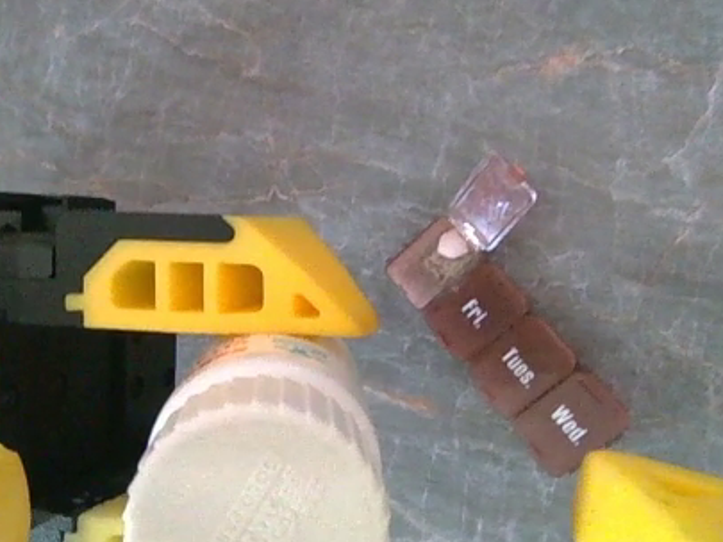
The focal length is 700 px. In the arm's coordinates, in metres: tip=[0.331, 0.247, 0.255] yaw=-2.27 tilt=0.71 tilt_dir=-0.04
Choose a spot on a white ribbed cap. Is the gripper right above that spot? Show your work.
White ribbed cap: pixel (257, 514)
Going straight down, the gripper lands at: (336, 465)
Error right in the picture ≈ -0.011 m
Error up in the picture ≈ -0.008 m
Picture right, in the arm's axes = (cos(yaw), sin(yaw)) = (cos(-2.27), sin(-2.27)) = (-0.644, -0.765)
Picture up, in the arm's axes = (-sin(yaw), cos(yaw)) = (0.765, -0.644)
Move = error right × picture right + error up × picture up = -0.011 × (-0.644, -0.765) + (-0.008) × (0.765, -0.644) = (0.001, 0.014) m
Goal = tip + move = (0.331, 0.247) + (0.001, 0.014) = (0.332, 0.261) m
Distance to move = √(0.001² + 0.014²) = 0.014 m
Lined up (within 0.02 m)? 0.014 < 0.02, so yes
